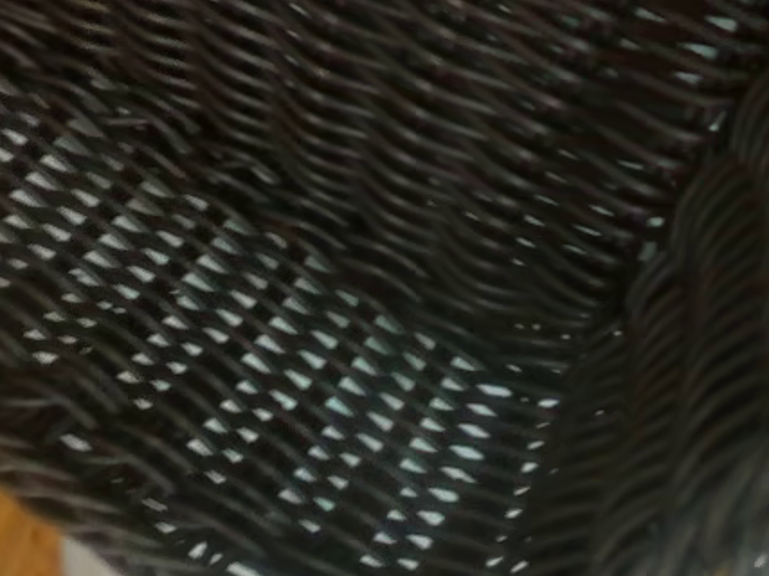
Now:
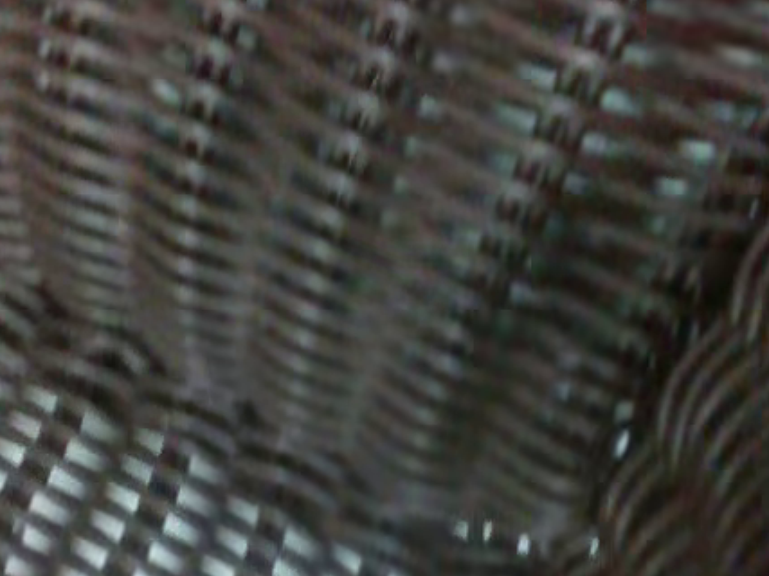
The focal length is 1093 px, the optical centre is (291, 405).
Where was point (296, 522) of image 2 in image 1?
[386, 310]
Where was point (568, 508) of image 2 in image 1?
[601, 308]
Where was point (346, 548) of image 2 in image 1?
[423, 333]
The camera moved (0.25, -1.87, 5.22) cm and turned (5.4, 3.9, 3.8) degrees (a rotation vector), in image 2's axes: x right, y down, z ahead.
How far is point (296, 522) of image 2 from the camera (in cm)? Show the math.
Match in image 1: (386, 310)
Lens distortion: small
Corrected for the turn = (386, 310) rotated by (-5.4, -3.9, -3.8) degrees = (308, 410)
Disparity in y = 410 - 522 = -112 px
Pixels from centre = 410 - 405 = 5 px
Depth = (focal length × move down - pixels from centre × move ahead) / disparity = (1093 × (-1.87) - 5 × 5.22) / (-112) = (-2043.91 - 26.1) / (-112) = -2070.01 / (-112) = 18.5 cm
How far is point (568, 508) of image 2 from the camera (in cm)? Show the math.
Match in image 1: (601, 308)
Lens distortion: small
Corrected for the turn = (601, 308) rotated by (-5.4, -3.9, -3.8) degrees = (517, 395)
Disparity in y = 395 - 508 = -113 px
Pixels from centre = 395 - 405 = -10 px
Depth = (focal length × move down - pixels from centre × move ahead) / disparity = (1093 × (-1.87) - (-10) × 5.22) / (-113) = (-2043.91 - (-52.2)) / (-113) = -1991.71 / (-113) = 17.6 cm
